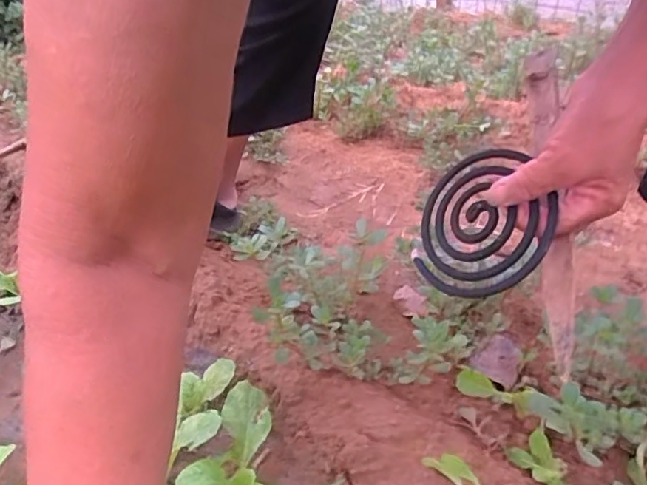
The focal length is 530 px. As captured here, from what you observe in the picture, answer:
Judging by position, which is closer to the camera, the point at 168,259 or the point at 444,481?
the point at 168,259

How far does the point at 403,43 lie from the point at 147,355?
1.420m

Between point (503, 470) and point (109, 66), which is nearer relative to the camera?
point (109, 66)

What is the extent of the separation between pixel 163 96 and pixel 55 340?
0.122 metres

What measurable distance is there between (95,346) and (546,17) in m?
1.773

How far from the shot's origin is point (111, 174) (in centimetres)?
21.9

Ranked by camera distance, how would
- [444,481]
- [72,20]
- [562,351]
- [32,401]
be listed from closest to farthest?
[72,20]
[32,401]
[562,351]
[444,481]

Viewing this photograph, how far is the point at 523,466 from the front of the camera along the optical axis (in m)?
0.462

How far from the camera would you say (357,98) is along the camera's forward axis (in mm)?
1087

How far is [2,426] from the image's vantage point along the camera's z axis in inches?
21.55

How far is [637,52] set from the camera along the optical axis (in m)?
0.337

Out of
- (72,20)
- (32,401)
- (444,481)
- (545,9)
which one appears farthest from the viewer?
(545,9)

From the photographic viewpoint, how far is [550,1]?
1.651 meters

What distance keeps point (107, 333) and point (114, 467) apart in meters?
0.062

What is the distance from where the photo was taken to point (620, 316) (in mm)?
531

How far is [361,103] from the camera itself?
1074 mm

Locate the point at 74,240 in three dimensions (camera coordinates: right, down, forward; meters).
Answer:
(-0.112, -0.001, 0.234)

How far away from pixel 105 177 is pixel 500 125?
88.6 centimetres

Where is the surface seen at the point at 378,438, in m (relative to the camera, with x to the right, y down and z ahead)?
(0.046, 0.164, 0.449)

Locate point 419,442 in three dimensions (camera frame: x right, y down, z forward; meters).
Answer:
(0.080, 0.168, 0.453)

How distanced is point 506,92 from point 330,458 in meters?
0.906

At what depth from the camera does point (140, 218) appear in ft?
0.788

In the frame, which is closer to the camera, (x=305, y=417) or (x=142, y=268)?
(x=142, y=268)
